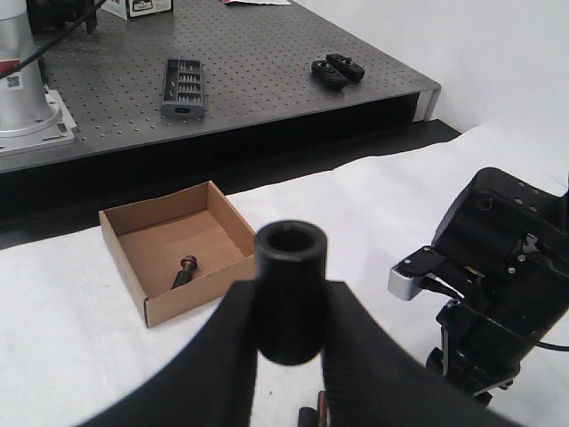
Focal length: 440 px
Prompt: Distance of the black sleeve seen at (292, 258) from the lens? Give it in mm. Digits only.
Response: 100

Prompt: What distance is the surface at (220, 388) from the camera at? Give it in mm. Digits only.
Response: 69

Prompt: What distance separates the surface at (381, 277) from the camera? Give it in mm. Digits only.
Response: 566

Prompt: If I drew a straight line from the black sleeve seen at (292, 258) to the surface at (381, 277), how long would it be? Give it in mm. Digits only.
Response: 491

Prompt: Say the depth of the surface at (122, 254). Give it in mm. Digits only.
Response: 483

